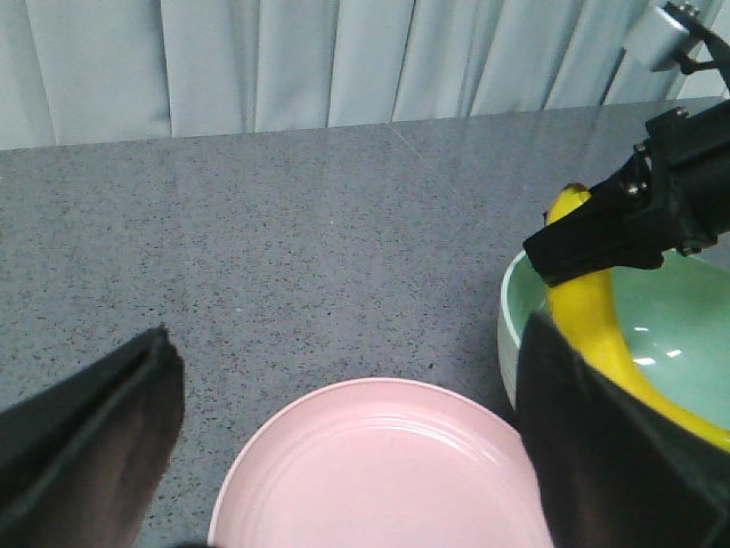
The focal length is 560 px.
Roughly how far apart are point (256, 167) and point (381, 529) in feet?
1.335

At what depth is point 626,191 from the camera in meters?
0.280

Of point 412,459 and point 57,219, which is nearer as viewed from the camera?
point 412,459

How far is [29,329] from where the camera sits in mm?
393

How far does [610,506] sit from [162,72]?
607 millimetres

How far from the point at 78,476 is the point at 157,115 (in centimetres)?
60.2

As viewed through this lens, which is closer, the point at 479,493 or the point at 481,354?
the point at 479,493

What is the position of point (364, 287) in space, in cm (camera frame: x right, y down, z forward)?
(-0.1, 3.3, 47.5)

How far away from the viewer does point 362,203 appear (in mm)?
580

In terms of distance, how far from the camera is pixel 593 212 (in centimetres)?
29.8

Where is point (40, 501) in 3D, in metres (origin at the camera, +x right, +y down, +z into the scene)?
(-0.038, 0.030, 0.066)

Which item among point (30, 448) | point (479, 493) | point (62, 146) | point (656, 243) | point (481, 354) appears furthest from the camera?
point (62, 146)

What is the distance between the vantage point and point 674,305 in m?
0.407

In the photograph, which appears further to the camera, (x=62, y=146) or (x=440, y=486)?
(x=62, y=146)

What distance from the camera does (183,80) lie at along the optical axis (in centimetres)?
60.0

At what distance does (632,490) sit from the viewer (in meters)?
0.076

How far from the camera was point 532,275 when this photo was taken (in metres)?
0.383

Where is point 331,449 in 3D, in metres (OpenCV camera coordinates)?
(-0.021, 0.121, 0.340)

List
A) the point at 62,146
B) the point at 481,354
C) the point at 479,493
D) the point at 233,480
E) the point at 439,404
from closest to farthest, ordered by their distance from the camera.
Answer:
1. the point at 233,480
2. the point at 479,493
3. the point at 439,404
4. the point at 481,354
5. the point at 62,146

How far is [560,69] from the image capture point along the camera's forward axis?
32.34 inches

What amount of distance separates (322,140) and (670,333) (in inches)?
17.04

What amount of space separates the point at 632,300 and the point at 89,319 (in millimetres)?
398
